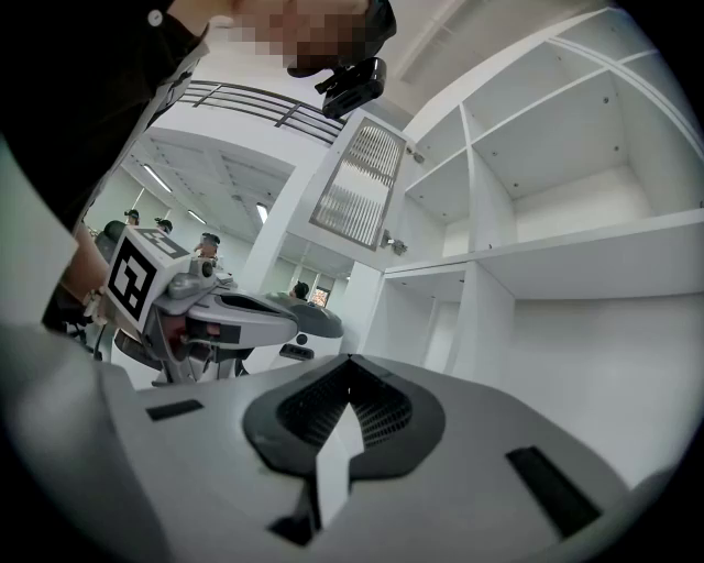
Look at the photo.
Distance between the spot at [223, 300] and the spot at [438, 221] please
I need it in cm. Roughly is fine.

Around 72 cm.

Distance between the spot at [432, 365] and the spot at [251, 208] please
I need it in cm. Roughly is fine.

Around 426 cm.

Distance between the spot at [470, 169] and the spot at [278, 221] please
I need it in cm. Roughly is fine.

Around 153 cm.

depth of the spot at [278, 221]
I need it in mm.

It's about 1451 mm away.

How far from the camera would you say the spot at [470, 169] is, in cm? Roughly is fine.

Roughly 28 cm.

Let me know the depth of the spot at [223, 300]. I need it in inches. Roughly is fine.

About 6 in from the camera.

